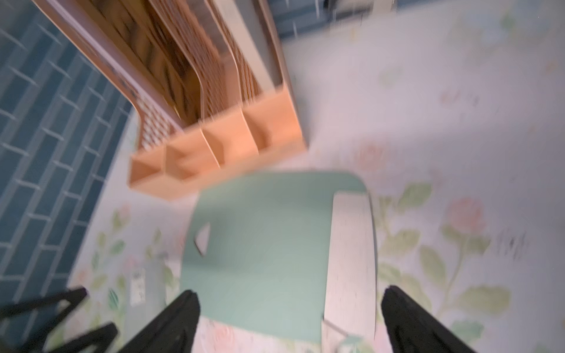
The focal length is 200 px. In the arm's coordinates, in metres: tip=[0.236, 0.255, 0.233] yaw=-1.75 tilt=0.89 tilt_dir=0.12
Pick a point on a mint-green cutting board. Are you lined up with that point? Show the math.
Mint-green cutting board: pixel (257, 278)
Going straight down, the gripper lands at: (337, 273)
Gap right in the image: about -0.127 m
Gap up in the image: about -0.010 m
Image right, in the arm's axes = (cos(yaw), sin(yaw)) = (cos(-1.75), sin(-1.75)) = (-0.178, -0.984)
Image up, in the arm's axes = (-sin(yaw), cos(yaw)) = (0.984, -0.178)
Move = gap right * image right + gap up * image up = -0.127 * (-0.178, -0.984) + (-0.010) * (0.984, -0.178) = (0.013, 0.127) m
New position = tip + move = (0.236, 0.255) + (0.013, 0.127) = (0.249, 0.382) m
Length of the move = sqrt(0.013^2 + 0.127^2) = 0.128 m
Lined up (within 0.02 m)? 0.128 >= 0.02, so no
